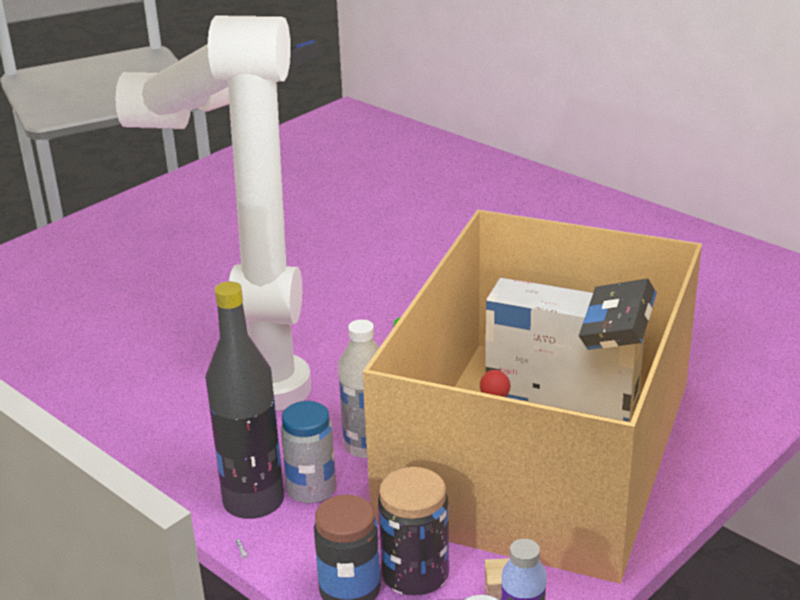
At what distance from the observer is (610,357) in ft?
5.22

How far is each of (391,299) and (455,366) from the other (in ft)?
0.82

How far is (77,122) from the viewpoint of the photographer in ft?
9.57

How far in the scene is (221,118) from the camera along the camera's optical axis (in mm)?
4059

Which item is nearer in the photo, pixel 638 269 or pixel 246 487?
pixel 246 487

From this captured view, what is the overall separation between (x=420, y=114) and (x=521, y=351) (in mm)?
945

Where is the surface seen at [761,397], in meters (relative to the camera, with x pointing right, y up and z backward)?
(0.484, -0.130, -1.673)

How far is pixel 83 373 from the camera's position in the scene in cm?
176.9

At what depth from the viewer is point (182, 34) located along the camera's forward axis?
4747 mm

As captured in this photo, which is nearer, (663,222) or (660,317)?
(660,317)

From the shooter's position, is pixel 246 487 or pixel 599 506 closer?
pixel 599 506

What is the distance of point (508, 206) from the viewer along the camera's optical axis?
216.0 centimetres

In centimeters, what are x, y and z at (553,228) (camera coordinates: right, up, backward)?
(20.3, 9.4, -165.0)

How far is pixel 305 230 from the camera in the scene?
2108 mm

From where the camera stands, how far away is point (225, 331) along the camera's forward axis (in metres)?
1.39

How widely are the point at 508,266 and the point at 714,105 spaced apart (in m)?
0.53

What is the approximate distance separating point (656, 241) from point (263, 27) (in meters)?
0.56
